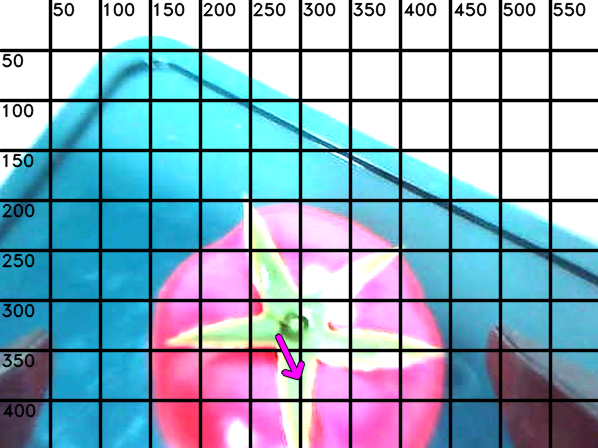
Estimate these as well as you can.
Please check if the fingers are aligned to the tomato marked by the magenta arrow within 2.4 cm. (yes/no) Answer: yes
